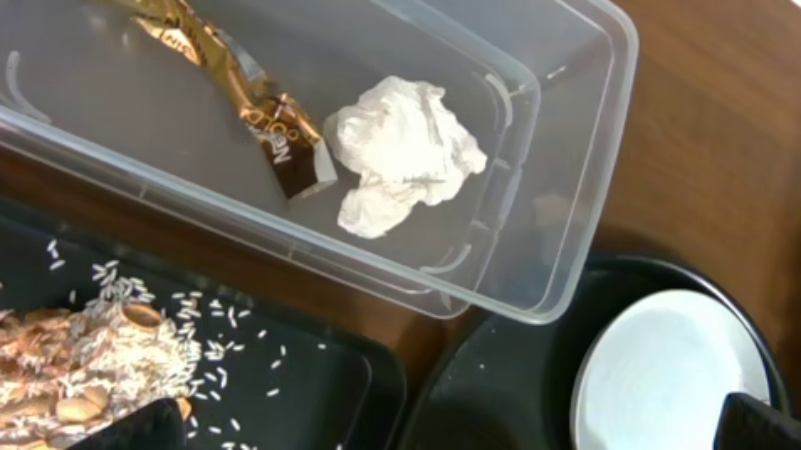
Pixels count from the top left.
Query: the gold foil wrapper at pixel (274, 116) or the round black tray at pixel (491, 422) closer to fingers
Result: the gold foil wrapper
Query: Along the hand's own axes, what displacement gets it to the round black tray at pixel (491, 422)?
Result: 2.4 cm to the right, then 20.4 cm down, then 20.2 cm forward
